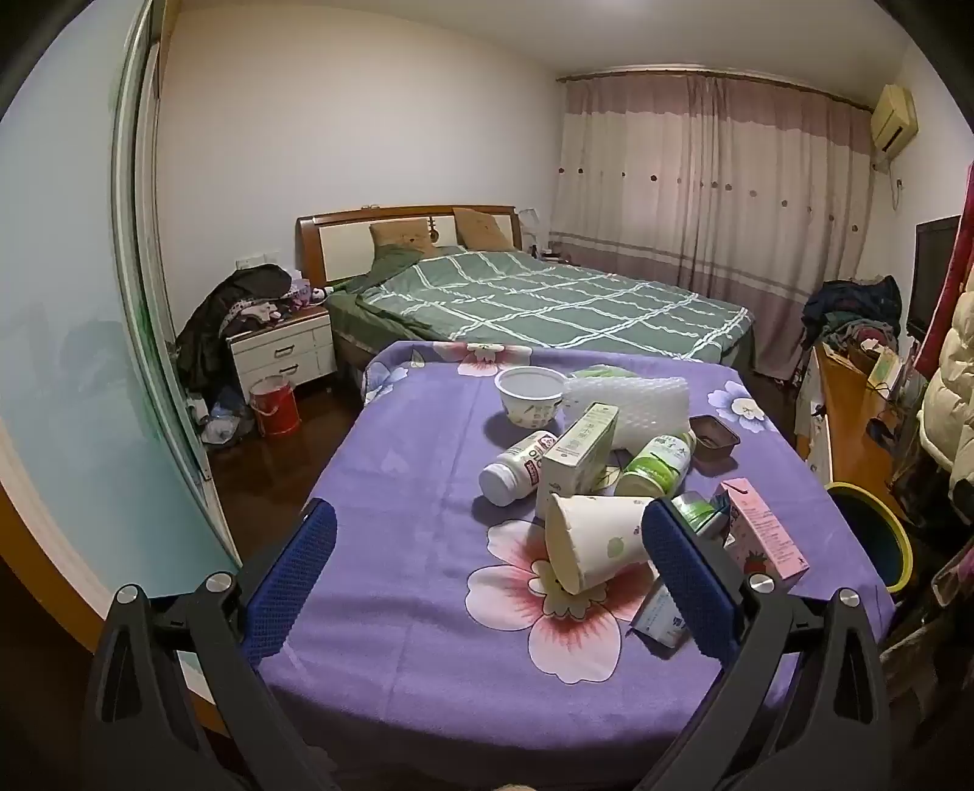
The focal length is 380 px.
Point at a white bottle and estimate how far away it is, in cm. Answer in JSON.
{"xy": [509, 479], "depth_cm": 32.6}
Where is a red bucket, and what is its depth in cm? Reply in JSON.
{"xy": [272, 397], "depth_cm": 158.5}
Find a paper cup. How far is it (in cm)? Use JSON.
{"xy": [593, 536], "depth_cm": 24.8}
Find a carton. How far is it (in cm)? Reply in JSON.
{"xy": [573, 462], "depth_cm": 29.0}
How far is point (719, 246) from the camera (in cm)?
240.2
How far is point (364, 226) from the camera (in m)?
2.13
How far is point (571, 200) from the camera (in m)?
3.19
